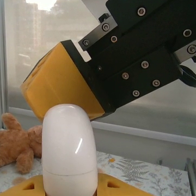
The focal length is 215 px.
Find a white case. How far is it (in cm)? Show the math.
Position in the image: (69, 157)
Endpoints: (42, 165), (96, 161)
Size in the image = √((96 − 42)² + (165 − 161)²) = 54 px
Actual size ≈ 2.0 cm
Depth = focal length × actual size / size in the image = 215 × 2.0 / 54 = 8.0 cm
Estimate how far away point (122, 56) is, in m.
0.153
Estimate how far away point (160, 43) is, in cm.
13.9
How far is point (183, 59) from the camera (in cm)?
14.1
